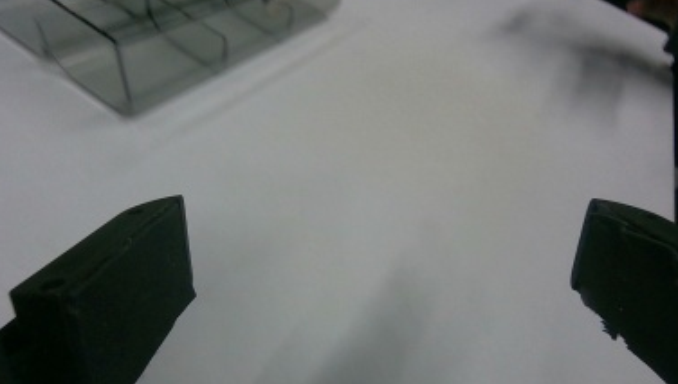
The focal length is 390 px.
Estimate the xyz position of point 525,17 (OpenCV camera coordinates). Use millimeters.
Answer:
(192, -180, 400)

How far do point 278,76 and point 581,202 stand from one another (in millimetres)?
202

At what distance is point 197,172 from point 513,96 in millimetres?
236

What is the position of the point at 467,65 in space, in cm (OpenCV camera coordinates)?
(10.2, -10.0, 30.9)

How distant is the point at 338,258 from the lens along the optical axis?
175mm

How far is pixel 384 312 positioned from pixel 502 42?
293 mm

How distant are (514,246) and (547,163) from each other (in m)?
0.082

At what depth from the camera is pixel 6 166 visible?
0.166 m

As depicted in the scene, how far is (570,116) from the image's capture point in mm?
297

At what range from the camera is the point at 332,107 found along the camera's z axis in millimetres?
240

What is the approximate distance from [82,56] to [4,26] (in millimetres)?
53

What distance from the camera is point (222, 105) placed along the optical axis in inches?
8.60

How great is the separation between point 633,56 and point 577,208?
0.278m

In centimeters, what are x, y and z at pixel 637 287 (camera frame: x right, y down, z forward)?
(5.3, 1.7, 6.7)

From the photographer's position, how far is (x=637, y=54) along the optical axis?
1.330 feet

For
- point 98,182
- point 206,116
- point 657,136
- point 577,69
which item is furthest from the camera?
point 577,69

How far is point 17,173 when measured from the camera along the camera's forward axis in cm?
16.5

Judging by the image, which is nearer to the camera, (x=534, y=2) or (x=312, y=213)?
(x=312, y=213)

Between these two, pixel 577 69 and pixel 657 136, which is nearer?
pixel 657 136

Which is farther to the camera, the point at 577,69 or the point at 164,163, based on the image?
the point at 577,69

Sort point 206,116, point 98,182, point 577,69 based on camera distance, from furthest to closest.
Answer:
point 577,69
point 206,116
point 98,182

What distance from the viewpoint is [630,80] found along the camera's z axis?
0.362 meters

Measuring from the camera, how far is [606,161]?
27.1 centimetres
